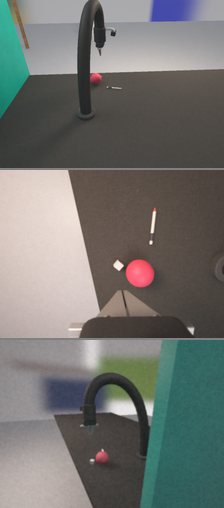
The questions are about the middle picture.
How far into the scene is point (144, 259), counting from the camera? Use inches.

11.5 in

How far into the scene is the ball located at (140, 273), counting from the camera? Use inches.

8.9 in

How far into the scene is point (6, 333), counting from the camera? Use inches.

46.1 in

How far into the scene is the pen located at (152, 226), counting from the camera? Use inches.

10.6 in

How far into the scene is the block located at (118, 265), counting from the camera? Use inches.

10.7 in

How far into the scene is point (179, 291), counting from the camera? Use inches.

12.4 in

